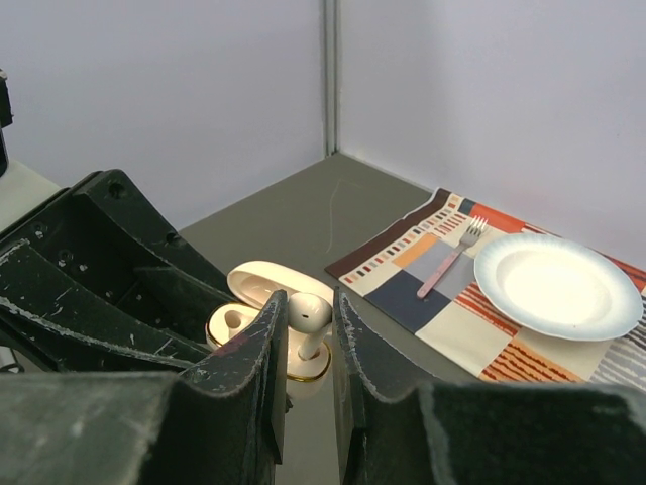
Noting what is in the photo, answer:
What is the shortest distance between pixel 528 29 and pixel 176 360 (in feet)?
2.145

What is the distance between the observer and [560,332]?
0.471 m

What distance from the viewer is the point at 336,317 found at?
0.122 m

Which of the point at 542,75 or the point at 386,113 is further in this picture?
the point at 386,113

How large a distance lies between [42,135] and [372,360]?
0.637 m

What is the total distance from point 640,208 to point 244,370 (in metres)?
0.687

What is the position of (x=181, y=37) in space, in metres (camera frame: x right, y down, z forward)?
(-0.223, -0.327, 0.617)

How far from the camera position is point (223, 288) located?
0.589 feet

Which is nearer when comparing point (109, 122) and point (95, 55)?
point (95, 55)

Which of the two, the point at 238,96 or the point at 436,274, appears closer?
the point at 436,274

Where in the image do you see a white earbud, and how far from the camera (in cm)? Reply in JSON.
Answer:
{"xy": [308, 312], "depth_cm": 14.7}

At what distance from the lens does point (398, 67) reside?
0.749 m

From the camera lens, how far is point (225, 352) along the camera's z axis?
89 mm

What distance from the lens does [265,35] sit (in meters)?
0.718

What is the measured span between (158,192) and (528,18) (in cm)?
65.0

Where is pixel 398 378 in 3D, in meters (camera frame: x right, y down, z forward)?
(0.014, 0.025, 0.073)

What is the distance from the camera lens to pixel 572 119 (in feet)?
1.901

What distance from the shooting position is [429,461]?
0.118 ft
